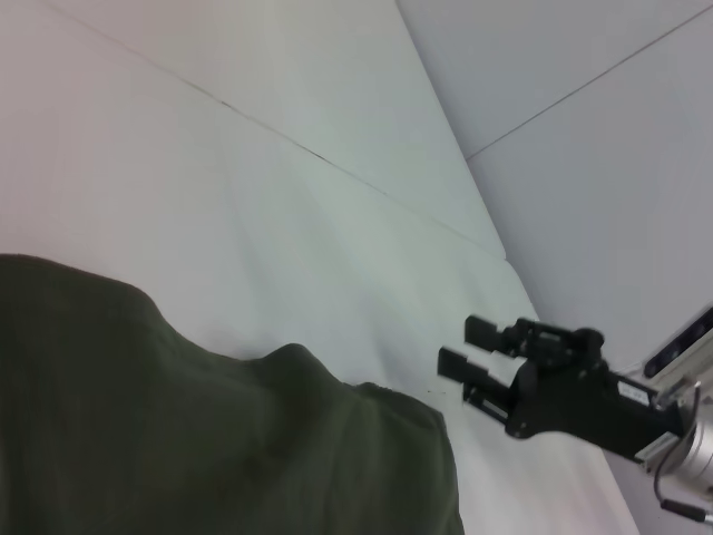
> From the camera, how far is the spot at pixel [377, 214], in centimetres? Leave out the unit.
61.3
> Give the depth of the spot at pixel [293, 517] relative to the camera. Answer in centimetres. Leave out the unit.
26.6
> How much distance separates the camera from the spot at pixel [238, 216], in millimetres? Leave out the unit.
416
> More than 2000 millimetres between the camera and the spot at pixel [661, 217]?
no
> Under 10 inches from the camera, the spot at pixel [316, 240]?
no
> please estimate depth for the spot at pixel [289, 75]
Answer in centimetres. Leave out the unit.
60.0
